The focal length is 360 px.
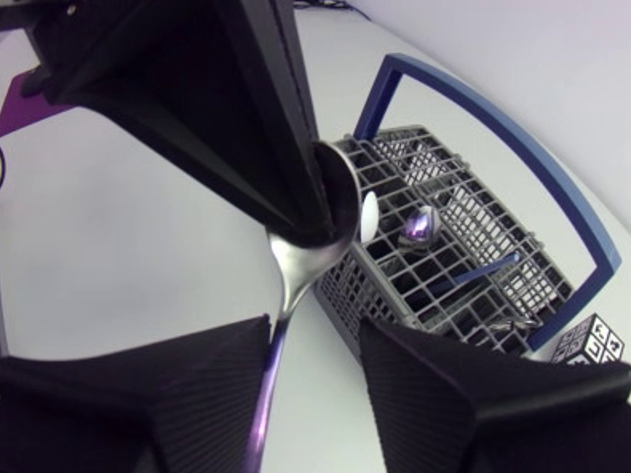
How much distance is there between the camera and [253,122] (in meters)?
0.08

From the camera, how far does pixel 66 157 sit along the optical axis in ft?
1.34

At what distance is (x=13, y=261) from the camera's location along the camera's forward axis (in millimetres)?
307

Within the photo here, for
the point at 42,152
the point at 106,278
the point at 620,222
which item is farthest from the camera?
the point at 620,222

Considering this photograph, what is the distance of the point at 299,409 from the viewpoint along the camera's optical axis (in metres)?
0.28

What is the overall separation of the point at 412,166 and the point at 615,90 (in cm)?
49.7

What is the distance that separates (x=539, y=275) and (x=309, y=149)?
243 millimetres

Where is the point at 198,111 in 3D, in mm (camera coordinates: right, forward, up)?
(-27, 76, 28)

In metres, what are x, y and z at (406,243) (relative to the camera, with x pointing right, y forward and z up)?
(0.061, 0.239, -0.005)

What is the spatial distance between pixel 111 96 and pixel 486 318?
0.23 metres

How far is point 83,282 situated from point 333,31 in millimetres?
736

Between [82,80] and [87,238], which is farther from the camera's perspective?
[87,238]

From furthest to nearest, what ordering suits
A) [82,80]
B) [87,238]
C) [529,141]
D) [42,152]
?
[42,152] → [87,238] → [529,141] → [82,80]

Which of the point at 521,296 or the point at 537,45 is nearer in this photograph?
the point at 521,296

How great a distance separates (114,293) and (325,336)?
208mm

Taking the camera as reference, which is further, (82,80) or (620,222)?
(620,222)

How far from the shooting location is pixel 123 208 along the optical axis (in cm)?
37.5

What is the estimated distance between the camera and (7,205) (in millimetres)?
348

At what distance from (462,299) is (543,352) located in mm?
213

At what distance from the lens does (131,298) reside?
31.4 centimetres

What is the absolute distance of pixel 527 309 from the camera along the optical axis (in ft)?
0.74

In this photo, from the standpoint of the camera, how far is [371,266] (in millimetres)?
230

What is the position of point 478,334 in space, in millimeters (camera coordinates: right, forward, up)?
(105, 212, -64)
